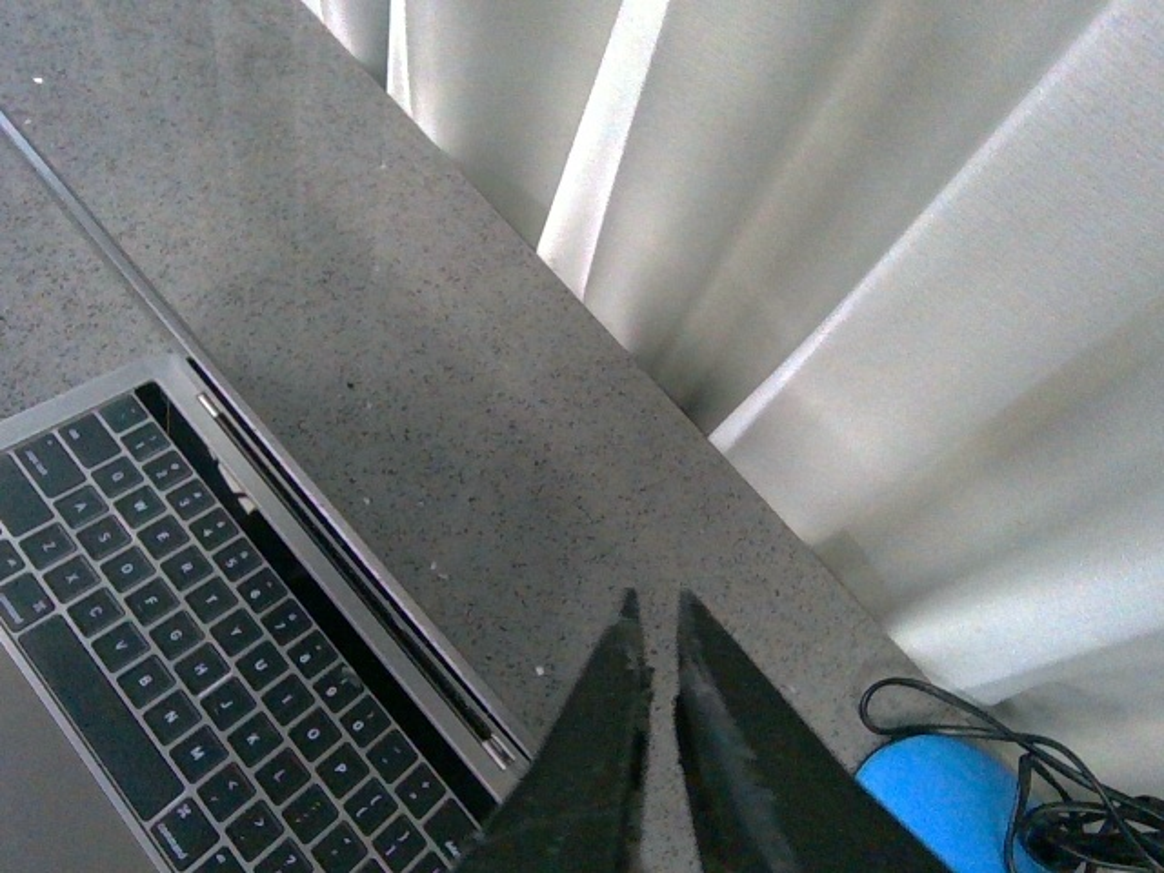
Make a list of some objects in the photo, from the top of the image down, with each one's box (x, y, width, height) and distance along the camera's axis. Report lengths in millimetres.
1. gray laptop: [0, 355, 529, 518]; 309 mm
2. black cable: [858, 677, 306, 196]; 338 mm
3. blue round object: [857, 737, 191, 136]; 363 mm

